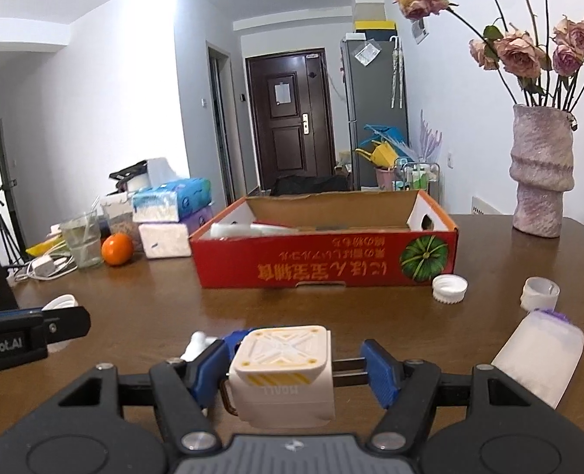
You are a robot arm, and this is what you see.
Prompt: The frosted container at 539,360 nearer to the lens than the vase at 542,173?
Response: Yes

Prompt: how far apart the white cap at 449,288 and the red cardboard box at 324,256
Report lengths in centimeters. Leave out the unit.
Response: 14.8

Prompt: How far apart are the vase at 542,173 and the cream square box at 283,373 in real space, point to point? Report lengths in centimeters. Leave out the unit.
Response: 57.1

Prompt: between the small white cup at 539,293 and the surface at 275,111 which is further from camera
Response: surface at 275,111

Prompt: Camera-to-cream square box at 283,373 range? Report lengths in centimeters. Leave out the unit.
Response: 10.7

Prompt: Depth estimate for the red cardboard box at 324,256, please. Report lengths in centimeters. Leave out the unit.
Response: 37.2

Prompt: Is the gap between the camera and the white cap at 449,288 smaller than 63 cm?
Response: Yes

Prompt: Tell me how far it is between the small white cup at 539,293 and the frosted container at 539,360. Report lengths in centimeters. Leave out the unit.
Response: 13.5

